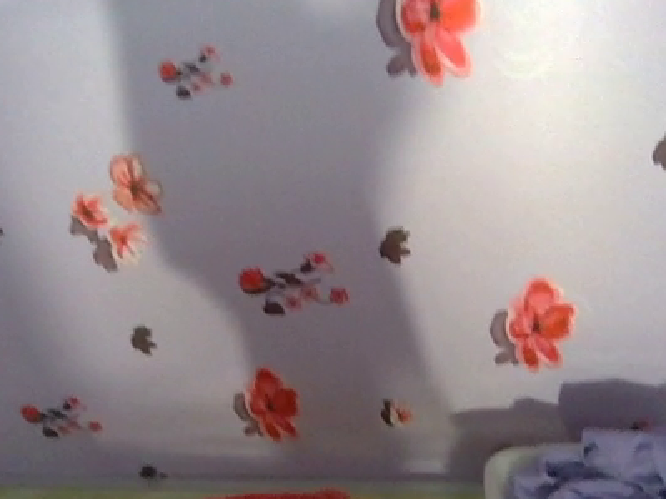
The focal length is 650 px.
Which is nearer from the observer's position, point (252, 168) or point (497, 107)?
point (497, 107)

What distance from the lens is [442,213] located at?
0.646 metres

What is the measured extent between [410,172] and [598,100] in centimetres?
17.7

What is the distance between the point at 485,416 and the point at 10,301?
588 millimetres

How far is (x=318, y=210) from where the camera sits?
2.178 feet

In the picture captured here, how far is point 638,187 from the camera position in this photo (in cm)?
60.3

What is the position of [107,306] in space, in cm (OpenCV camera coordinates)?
(-26.7, 6.8, 76.1)

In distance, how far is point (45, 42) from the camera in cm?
61.7

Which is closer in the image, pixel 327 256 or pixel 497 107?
pixel 497 107

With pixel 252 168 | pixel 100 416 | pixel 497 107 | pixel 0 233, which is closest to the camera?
pixel 497 107

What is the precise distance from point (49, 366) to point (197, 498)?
0.258 meters

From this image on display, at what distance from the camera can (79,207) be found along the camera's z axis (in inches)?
27.63

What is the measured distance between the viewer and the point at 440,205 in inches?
25.27

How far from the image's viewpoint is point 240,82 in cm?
61.0

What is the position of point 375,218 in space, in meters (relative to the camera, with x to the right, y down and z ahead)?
(0.043, -0.031, 0.659)

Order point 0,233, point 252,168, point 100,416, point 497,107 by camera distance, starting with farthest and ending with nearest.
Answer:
point 100,416 > point 0,233 > point 252,168 > point 497,107

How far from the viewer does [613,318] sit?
673mm

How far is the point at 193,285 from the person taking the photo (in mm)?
729

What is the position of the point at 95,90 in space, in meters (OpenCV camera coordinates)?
(-0.231, -0.154, 0.634)

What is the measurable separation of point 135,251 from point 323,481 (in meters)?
0.387

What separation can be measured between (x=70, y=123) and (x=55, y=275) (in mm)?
193

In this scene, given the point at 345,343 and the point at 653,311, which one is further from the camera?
the point at 345,343

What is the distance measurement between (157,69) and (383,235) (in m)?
0.271
